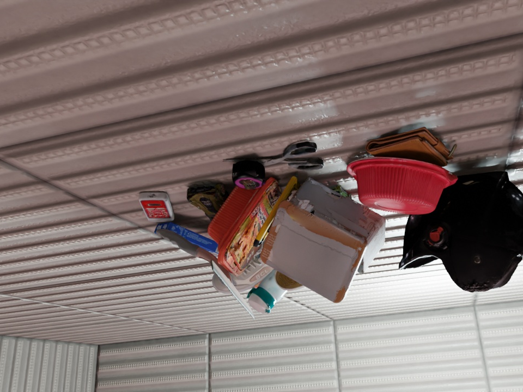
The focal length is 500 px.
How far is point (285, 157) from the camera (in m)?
0.85
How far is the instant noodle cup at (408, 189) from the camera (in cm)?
88.3
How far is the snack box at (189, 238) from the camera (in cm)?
113.4
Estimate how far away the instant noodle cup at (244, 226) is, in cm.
96.5
